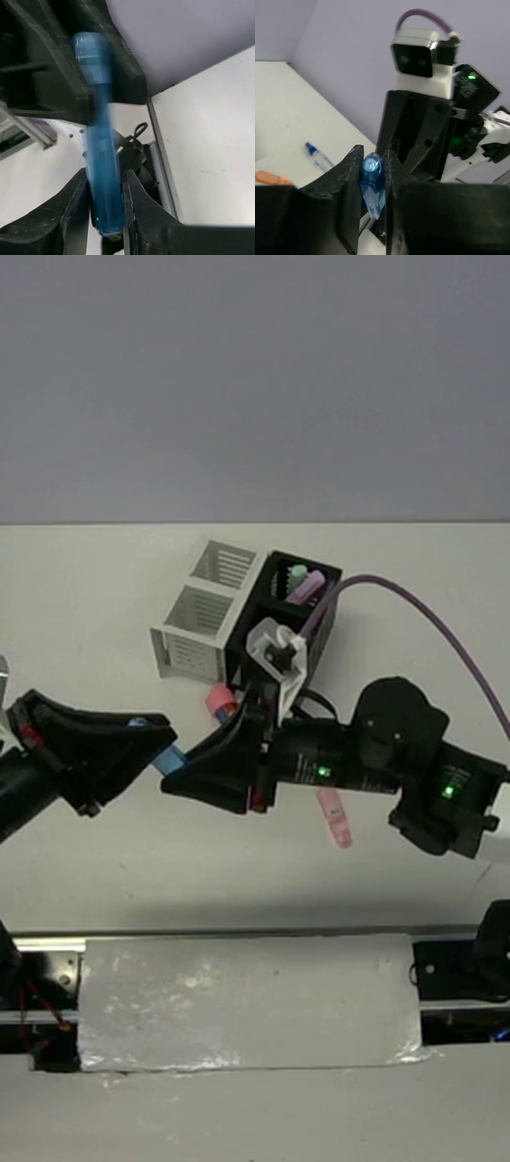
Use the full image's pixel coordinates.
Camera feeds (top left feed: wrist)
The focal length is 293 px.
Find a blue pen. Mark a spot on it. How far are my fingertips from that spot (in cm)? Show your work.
Where the fingertips would meet: at (106, 175), depth ≈ 14.9 cm
Blue pen: at (99, 147), depth ≈ 12.1 cm
Ahead = object depth - fingertip depth = 12.1 - 14.9 = -2.8 cm
Right of the fingertips ≈ -0.2 cm
Down from the fingertips ≈ -1.5 cm
Distance = √(ahead² + right² + down²) = √((-2.8)² + (-0.2)² + (-1.5)²) = 3.2 cm
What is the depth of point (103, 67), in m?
0.11
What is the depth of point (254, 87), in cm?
56.5
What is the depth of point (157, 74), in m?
0.72
